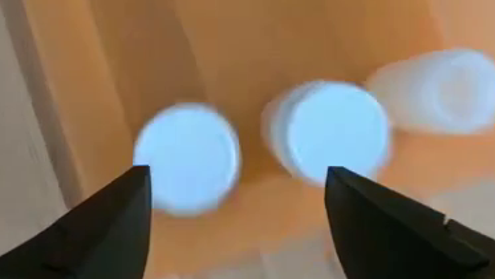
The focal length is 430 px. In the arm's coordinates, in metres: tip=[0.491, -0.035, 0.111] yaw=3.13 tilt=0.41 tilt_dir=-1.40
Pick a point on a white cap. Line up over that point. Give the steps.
White cap: at (186, 145)
Spot straight below the gripper: (242, 170)
Gap right in the picture ≈ -0.018 m
Gap up in the picture ≈ 0.008 m
Picture right, in the arm's axes = (cos(yaw), sin(yaw)) = (cos(3.13), sin(3.13)) = (-1.000, 0.012)
Picture up, in the arm's axes = (-sin(yaw), cos(yaw)) = (-0.012, -1.000)
Move = gap right × picture right + gap up × picture up = -0.018 × (-1.000, 0.012) + 0.008 × (-0.012, -1.000) = (0.018, -0.008) m
Target = tip + move = (0.491, -0.035) + (0.018, -0.008) = (0.509, -0.043) m
Length of the move = √(0.018² + (-0.008)²) = 0.01970 m
Already lined up (within 0.02 m)? 0.01970 < 0.02, so yes
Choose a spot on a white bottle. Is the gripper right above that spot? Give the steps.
White bottle: at (439, 89)
Spot straight below the gripper: (242, 170)
Gap right in the picture ≈ 0.071 m
Gap up in the picture ≈ 0.028 m
Picture right, in the arm's axes = (cos(yaw), sin(yaw)) = (cos(3.13), sin(3.13)) = (-1.000, 0.012)
Picture up, in the arm's axes = (-sin(yaw), cos(yaw)) = (-0.012, -1.000)
Move = gap right × picture right + gap up × picture up = 0.071 × (-1.000, 0.012) + 0.028 × (-0.012, -1.000) = (-0.071, -0.027) m
Target = tip + move = (0.491, -0.035) + (-0.071, -0.027) = (0.420, -0.062) m
Length of the move = √((-0.071)² + (-0.027)²) = 0.076 m
Lined up (within 0.02 m)? 0.076 ≥ 0.02, so no
